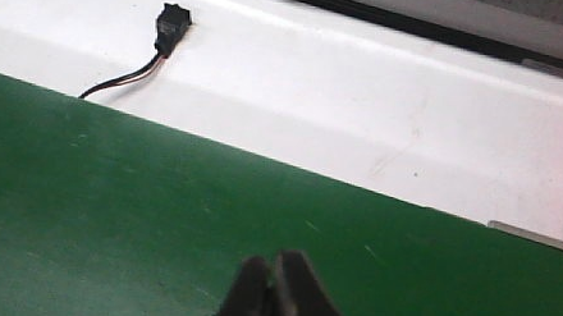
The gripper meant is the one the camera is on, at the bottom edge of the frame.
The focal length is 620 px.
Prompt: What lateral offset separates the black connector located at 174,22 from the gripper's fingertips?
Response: 6.9 cm left

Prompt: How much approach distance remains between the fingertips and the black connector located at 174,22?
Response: 35.5 cm

